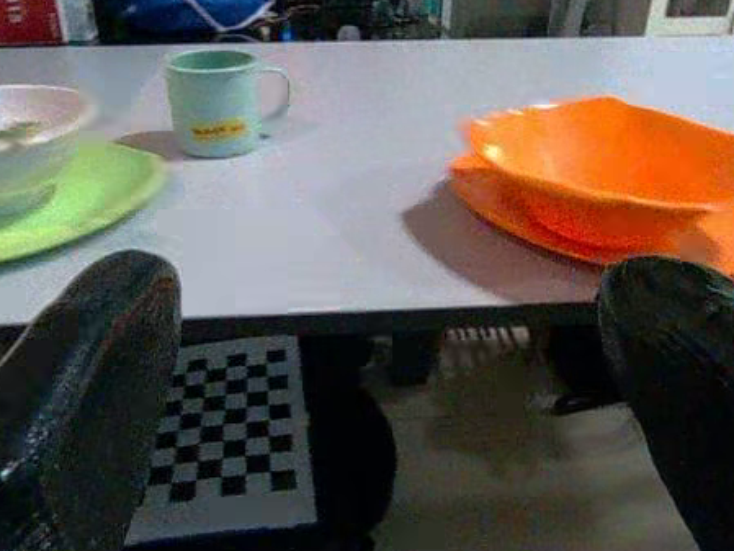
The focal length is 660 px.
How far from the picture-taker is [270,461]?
84.8cm

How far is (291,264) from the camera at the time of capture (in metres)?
0.399

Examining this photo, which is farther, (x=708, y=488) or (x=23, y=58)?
(x=23, y=58)

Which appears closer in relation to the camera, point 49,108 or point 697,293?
point 697,293

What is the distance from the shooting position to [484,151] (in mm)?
421

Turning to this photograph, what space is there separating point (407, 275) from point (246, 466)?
0.542 meters

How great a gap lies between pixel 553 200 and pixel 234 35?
772 millimetres

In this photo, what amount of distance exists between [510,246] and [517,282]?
39 mm

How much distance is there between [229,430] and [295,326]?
581mm

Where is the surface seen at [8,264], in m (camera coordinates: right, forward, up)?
(-0.215, 0.387, 0.007)

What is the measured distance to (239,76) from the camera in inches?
19.94

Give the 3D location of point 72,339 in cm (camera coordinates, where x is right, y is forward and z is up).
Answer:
(-3.2, 7.0, -0.7)

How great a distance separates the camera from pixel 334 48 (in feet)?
2.845

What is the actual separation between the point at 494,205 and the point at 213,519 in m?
0.543

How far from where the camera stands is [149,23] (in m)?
0.968

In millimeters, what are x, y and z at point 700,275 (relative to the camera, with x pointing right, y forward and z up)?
(43, 86, 0)

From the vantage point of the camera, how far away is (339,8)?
3.854 ft

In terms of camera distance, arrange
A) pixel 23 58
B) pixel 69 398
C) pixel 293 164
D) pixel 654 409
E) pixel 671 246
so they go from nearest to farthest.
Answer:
pixel 69 398
pixel 654 409
pixel 671 246
pixel 293 164
pixel 23 58

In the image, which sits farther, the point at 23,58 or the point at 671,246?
the point at 23,58

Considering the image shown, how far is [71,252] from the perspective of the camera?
1.312 ft

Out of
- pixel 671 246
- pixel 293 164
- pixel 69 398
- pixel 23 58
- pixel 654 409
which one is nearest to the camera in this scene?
pixel 69 398

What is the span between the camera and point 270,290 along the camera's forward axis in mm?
375
